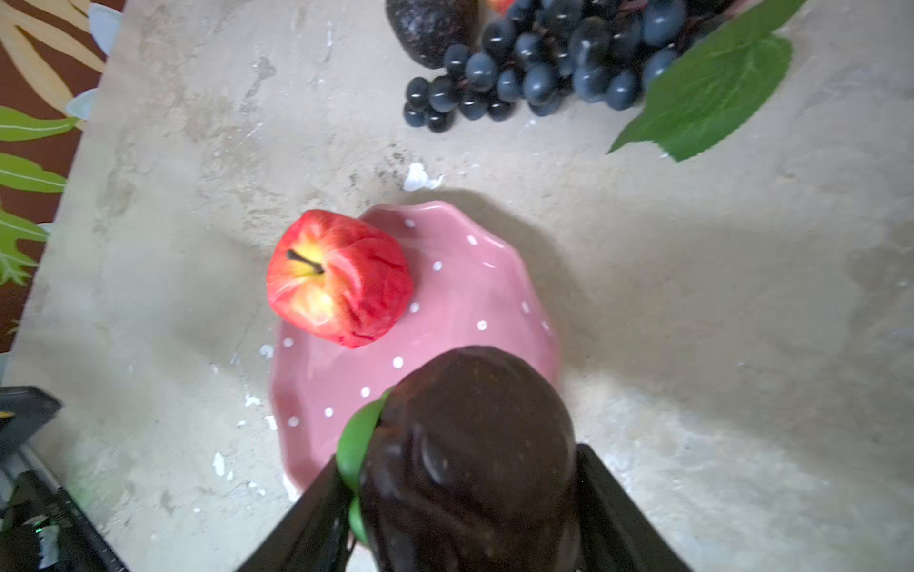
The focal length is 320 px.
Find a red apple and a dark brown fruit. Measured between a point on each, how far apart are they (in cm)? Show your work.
Red apple: pixel (339, 277), depth ≈ 15.4 cm
Dark brown fruit: pixel (475, 436), depth ≈ 7.2 cm
Offset in the image plane ≈ 7.0 cm
Depth offset = 15.4 - 7.2 = 8.2 cm
Total distance = √(offset in the image plane² + depth offset²) = √(7.0² + 8.2²) = 10.8 cm
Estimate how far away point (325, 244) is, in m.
0.158
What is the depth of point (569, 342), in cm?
18.1
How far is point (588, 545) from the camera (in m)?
0.079
